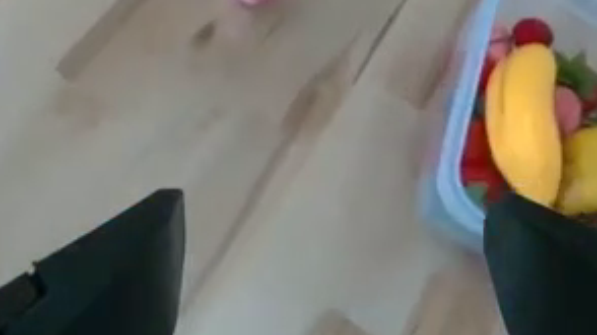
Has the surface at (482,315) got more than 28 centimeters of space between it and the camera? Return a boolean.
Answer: true
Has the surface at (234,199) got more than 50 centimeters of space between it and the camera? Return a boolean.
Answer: false
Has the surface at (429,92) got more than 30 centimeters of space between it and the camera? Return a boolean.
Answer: true
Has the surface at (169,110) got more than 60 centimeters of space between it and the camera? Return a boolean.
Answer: false
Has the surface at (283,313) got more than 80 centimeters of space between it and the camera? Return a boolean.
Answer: false
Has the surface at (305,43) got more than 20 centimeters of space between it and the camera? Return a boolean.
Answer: true
